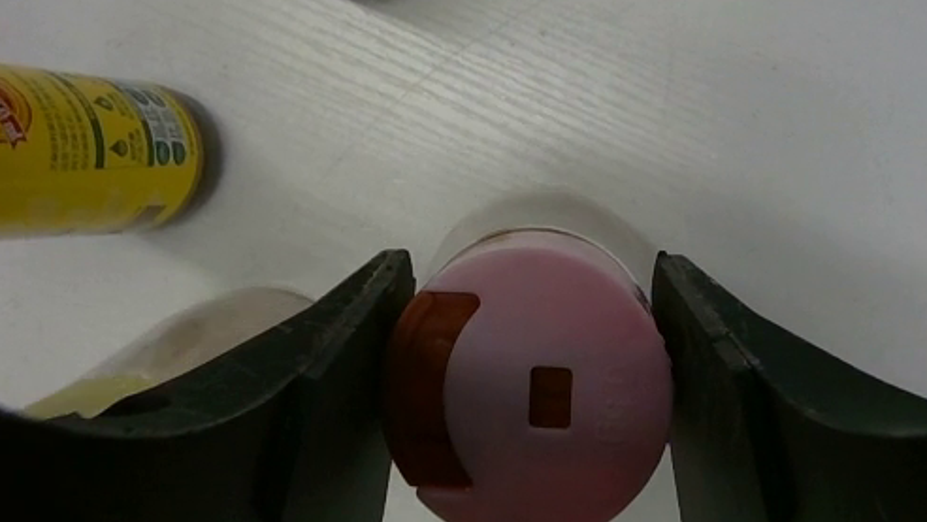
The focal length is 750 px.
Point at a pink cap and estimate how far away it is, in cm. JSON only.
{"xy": [526, 360], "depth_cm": 11.2}
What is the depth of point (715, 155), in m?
0.221
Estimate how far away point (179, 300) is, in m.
0.226
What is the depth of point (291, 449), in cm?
8.0
